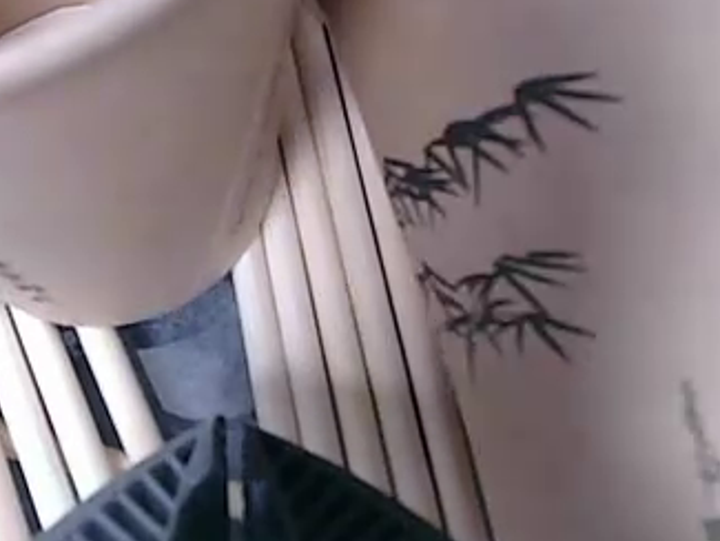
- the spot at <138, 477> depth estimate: 11.3 cm
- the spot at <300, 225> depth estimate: 15.4 cm
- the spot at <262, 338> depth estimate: 15.2 cm
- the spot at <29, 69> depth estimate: 6.4 cm
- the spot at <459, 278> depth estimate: 11.2 cm
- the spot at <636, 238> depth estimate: 9.8 cm
